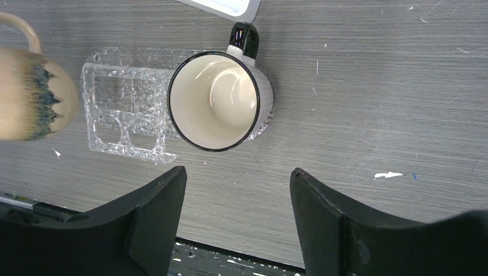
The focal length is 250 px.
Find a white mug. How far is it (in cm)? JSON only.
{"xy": [219, 88], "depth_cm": 30.6}
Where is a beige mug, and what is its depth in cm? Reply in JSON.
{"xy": [39, 96], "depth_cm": 25.9}
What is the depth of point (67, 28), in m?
0.363
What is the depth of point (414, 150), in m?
0.277
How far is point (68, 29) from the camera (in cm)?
36.2
